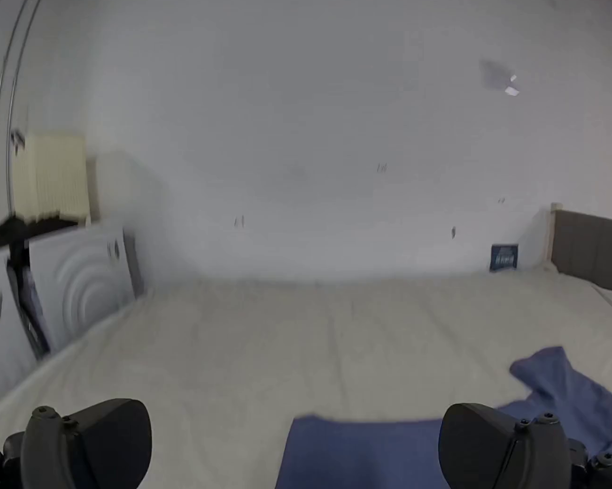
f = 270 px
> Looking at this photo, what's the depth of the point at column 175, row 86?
Around 1.092 meters
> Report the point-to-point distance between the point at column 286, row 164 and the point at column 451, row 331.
Around 0.903 meters
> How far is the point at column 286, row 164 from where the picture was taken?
Around 1.134 meters
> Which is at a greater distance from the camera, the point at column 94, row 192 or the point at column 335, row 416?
The point at column 94, row 192
